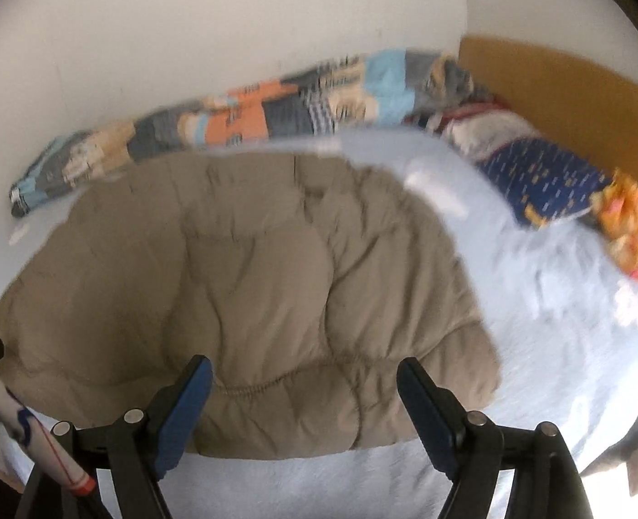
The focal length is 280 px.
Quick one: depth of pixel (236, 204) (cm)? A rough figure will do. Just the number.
21
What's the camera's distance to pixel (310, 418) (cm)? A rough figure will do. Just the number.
14
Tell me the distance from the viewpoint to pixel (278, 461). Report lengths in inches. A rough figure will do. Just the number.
7
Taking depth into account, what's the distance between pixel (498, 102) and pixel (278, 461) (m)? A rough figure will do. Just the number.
1.15
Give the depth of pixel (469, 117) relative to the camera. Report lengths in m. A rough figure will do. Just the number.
0.70
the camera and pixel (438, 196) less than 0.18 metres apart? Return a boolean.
false
